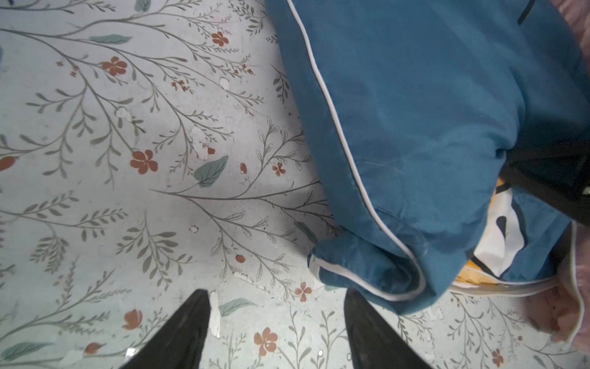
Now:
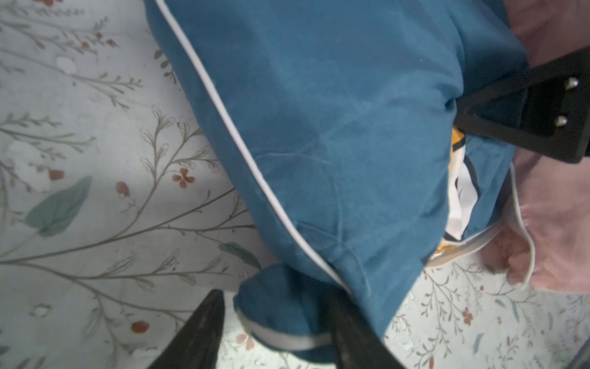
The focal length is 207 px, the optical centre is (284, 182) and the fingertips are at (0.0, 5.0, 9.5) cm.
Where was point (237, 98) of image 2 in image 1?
[350, 126]
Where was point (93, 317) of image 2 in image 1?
[217, 242]
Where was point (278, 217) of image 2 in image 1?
[364, 201]
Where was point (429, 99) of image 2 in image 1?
[483, 145]
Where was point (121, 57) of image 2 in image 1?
[254, 81]
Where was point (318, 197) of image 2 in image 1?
[392, 194]
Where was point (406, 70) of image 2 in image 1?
[467, 122]
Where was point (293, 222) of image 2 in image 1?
[373, 205]
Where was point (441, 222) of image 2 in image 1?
[478, 233]
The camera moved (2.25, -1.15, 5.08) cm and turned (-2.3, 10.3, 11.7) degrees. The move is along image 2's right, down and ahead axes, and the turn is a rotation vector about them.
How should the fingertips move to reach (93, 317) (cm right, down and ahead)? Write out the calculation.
Match in image 1: (217, 242)
Lens distortion: small
Without the rotation = (217, 242) rotated by (2.3, -10.3, -11.7) degrees = (188, 254)
Parallax in x = 188 − 93 = 95 px
Pixels from centre = 188 − 284 = -96 px
Depth = (focal length × move right − pixels from centre × move ahead) / parallax = (207 × 2.25 − (-96) × 5.08) / 95 = (465.75 − (-487.68)) / 95 = 953.43 / 95 = 10.0 cm
Right of the camera ≈ -9.3 cm
Down from the camera ≈ 6.1 cm
From the fingertips = (right, down, depth) − fingertips = (-9.3, 6.1, 10.0) − (0.0, 5.0, 9.5) = (-9.3, 1.1, 0.5) cm
Would closing now pinch that exact spot? no
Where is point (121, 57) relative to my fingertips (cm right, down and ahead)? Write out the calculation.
Match in image 1: (254, 81)
Lens distortion: small
Without the rotation = (254, 81) rotated by (2.3, -10.3, -11.7) degrees = (191, 78)
Parallax in x = 191 − 121 = 70 px
Pixels from centre = 191 − 284 = -93 px
Depth = (focal length × move right − pixels from centre × move ahead) / parallax = (207 × 2.25 − (-93) × 5.08) / 70 = (465.75 − (-472.44)) / 70 = 938.19 / 70 = 13.4 cm
Right of the camera ≈ -10.6 cm
Down from the camera ≈ -7.7 cm
From the fingertips = (right, down, depth) − fingertips = (-10.6, -7.7, 13.4) − (0.0, 5.0, 9.5) = (-10.6, -12.7, 3.9) cm
Would closing now pinch that exact spot? no
